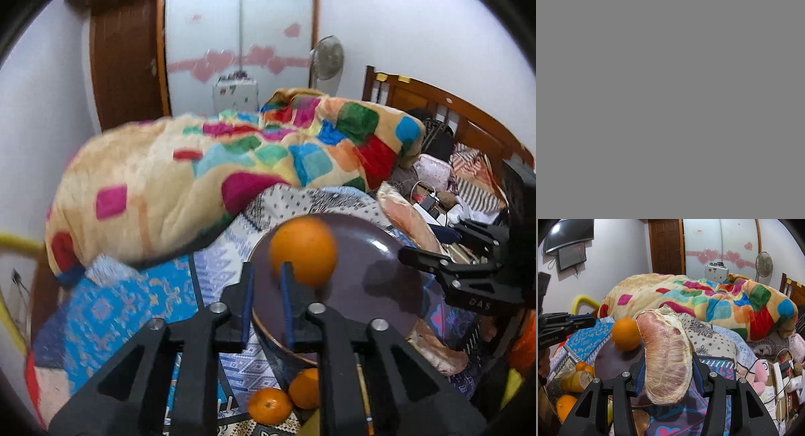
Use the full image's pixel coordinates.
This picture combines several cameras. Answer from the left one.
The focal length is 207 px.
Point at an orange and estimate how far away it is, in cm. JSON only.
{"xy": [303, 250], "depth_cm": 17.7}
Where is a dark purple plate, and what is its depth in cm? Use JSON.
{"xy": [375, 295], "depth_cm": 18.8}
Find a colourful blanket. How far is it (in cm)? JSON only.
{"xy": [201, 178], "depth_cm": 39.4}
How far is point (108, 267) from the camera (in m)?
0.286
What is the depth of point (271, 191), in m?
0.396
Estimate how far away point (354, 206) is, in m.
0.300
